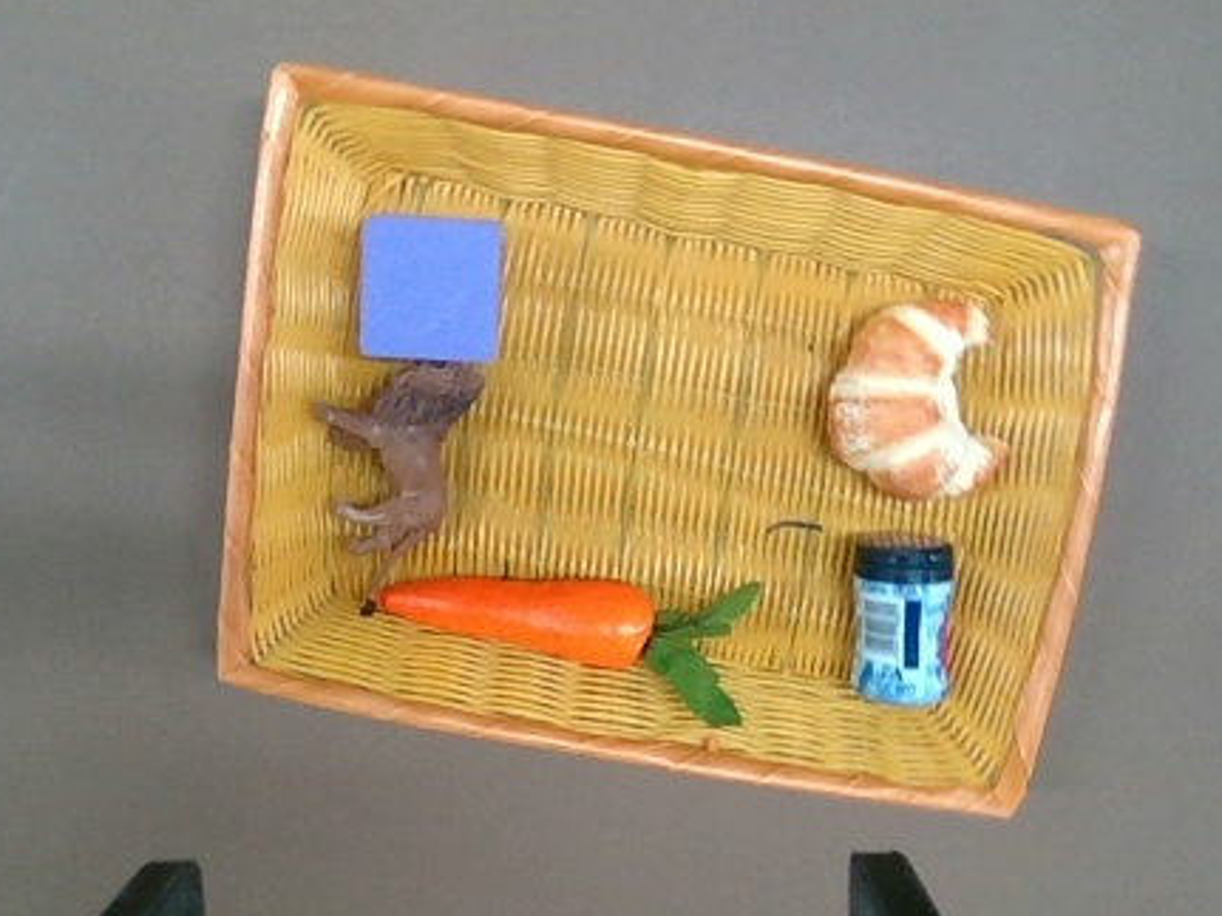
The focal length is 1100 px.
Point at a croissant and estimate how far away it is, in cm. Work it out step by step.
Location: (897, 426)
Edges: (899, 308), (924, 496)
Size in the image = sqrt((924 - 899)^2 + (496 - 308)^2) = 190 px
Physical size ≈ 9.0 cm
Depth = focal length * physical size / size in the image = 1100 * 9.0 / 190 = 52.1 cm
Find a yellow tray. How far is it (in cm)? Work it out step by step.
Location: (690, 282)
Edges: (240, 373), (1090, 529)
Size in the image = sqrt((1090 - 240)^2 + (529 - 373)^2) = 864 px
Physical size ≈ 39.6 cm
Depth = focal length * physical size / size in the image = 1100 * 39.6 / 864 = 50.4 cm
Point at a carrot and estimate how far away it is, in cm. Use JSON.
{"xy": [593, 622], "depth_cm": 53.9}
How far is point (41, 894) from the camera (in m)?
0.583
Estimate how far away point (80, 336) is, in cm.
54.7
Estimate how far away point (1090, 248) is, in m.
0.498
